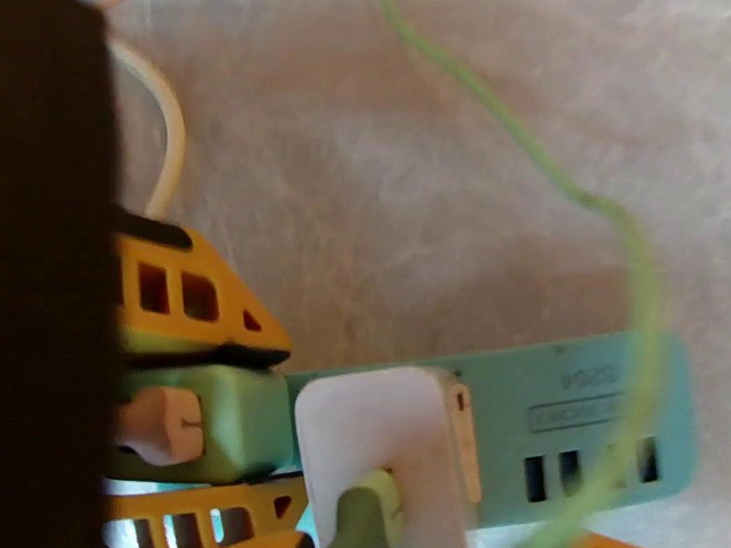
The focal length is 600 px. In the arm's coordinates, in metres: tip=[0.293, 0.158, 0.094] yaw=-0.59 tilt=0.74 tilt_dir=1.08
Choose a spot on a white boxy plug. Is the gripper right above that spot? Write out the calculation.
White boxy plug: at (381, 438)
Going straight down, the gripper lands at: (432, 527)
Error right in the picture ~ -0.009 m
Error up in the picture ~ 0.017 m
Picture right, in the arm's axes = (cos(yaw), sin(yaw)) = (cos(-0.59), sin(-0.59)) = (0.831, -0.556)
Picture up, in the arm's axes = (-sin(yaw), cos(yaw)) = (0.556, 0.831)
Move = error right * picture right + error up * picture up = -0.009 * (0.831, -0.556) + 0.017 * (0.556, 0.831) = (0.002, 0.019) m
Target = tip + move = (0.293, 0.158) + (0.002, 0.019) = (0.295, 0.177) m
Length of the move = sqrt(0.002**2 + 0.019**2) = 0.019 m
Lined up (within 0.02 m)? 0.019 < 0.02, so yes
